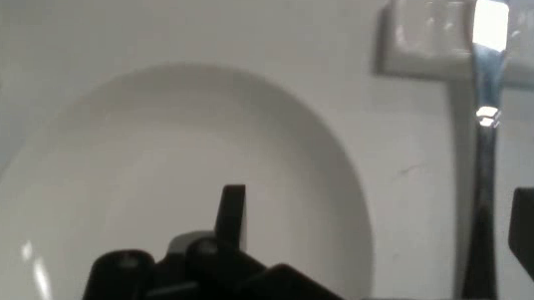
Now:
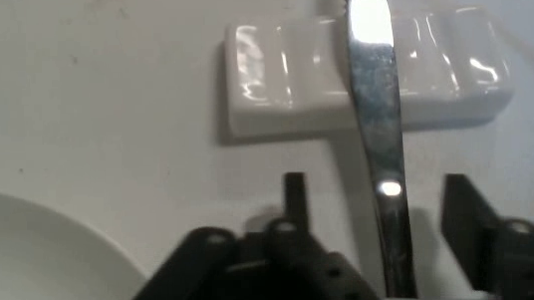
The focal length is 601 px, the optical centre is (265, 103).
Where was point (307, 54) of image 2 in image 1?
[444, 22]
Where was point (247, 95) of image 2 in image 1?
[402, 44]
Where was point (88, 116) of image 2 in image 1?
[293, 40]
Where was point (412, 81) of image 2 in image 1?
[513, 52]
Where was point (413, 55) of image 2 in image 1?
[516, 33]
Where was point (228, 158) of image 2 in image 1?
[379, 83]
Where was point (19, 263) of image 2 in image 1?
[255, 118]
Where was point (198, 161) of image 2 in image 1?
[360, 81]
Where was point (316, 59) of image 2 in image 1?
[450, 28]
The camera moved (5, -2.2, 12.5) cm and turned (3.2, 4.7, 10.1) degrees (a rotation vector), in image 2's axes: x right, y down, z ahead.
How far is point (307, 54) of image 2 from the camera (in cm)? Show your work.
Match in image 1: (444, 22)
Lens distortion: small
Without the rotation = (444, 22) rotated by (-3.2, -4.7, -10.1) degrees = (377, 32)
Shift in x = 377 - 307 = 70 px
Pixels from centre = 377 - 265 = 112 px
Depth = (focal length * move right - pixels from centre * move ahead) / shift = (601 * 5 - 112 * 12.5) / 70 = (3005 - 1400) / 70 = 1605 / 70 = 22.9 cm
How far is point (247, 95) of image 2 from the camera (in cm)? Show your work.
Match in image 1: (402, 44)
Lens distortion: small
Without the rotation = (402, 44) rotated by (-3.2, -4.7, -10.1) degrees = (341, 60)
Shift in x = 341 - 247 = 94 px
Pixels from centre = 341 - 265 = 76 px
Depth = (focal length * move right - pixels from centre * move ahead) / shift = (601 * 5 - 76 * 12.5) / 94 = (3005 - 950) / 94 = 2055 / 94 = 21.9 cm
